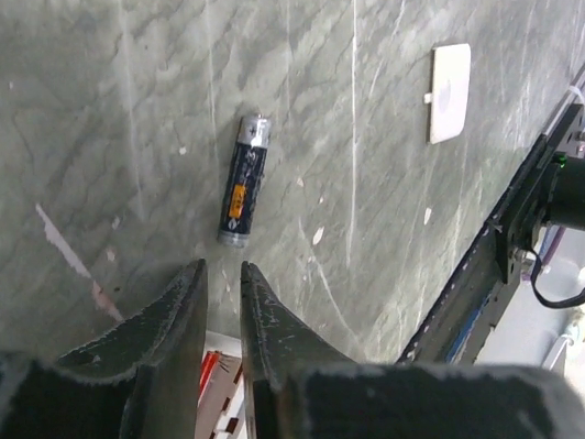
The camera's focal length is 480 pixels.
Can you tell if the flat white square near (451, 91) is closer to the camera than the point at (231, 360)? No.
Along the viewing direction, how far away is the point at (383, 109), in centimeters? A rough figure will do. 22 cm.
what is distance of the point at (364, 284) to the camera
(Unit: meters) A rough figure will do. 0.24 m.
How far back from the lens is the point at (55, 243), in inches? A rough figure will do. 4 in.
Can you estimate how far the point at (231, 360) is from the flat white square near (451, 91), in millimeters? 182 mm.
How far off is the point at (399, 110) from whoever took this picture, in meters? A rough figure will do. 0.23 m.
